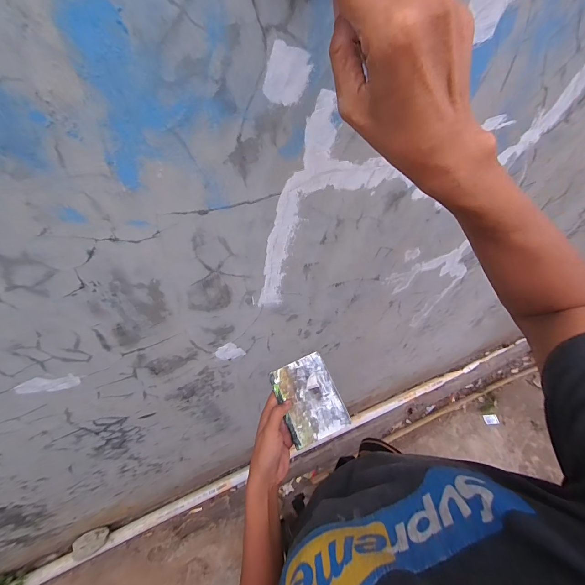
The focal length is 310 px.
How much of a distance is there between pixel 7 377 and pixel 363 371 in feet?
2.714

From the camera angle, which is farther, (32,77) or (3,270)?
(3,270)

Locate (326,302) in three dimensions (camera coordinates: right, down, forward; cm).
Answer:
(5.8, 1.8, 52.9)

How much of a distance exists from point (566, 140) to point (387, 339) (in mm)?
520

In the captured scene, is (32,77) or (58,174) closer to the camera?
(32,77)

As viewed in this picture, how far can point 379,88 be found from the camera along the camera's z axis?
16.6 centimetres

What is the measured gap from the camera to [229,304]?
425 mm

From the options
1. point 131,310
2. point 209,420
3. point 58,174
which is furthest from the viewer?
point 209,420

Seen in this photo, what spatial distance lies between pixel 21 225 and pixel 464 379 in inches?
70.23

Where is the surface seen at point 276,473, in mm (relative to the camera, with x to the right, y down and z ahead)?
(-22, 249, 423)

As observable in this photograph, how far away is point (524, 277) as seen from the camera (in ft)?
0.868

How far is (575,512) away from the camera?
19.7cm

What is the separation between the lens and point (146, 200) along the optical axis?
0.268 metres

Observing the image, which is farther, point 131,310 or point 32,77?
point 131,310

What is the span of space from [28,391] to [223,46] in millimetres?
450

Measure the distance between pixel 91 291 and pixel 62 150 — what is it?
5.81 inches

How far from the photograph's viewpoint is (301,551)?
280mm

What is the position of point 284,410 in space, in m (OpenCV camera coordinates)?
(-0.011, 0.172, 0.449)

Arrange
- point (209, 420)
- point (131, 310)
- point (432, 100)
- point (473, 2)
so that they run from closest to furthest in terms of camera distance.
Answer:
point (432, 100), point (473, 2), point (131, 310), point (209, 420)

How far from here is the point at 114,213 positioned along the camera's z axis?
0.264 metres

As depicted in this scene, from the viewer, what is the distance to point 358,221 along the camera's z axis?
1.332 ft

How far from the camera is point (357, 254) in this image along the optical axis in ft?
1.520

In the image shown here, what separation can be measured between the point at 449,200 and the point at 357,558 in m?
0.280
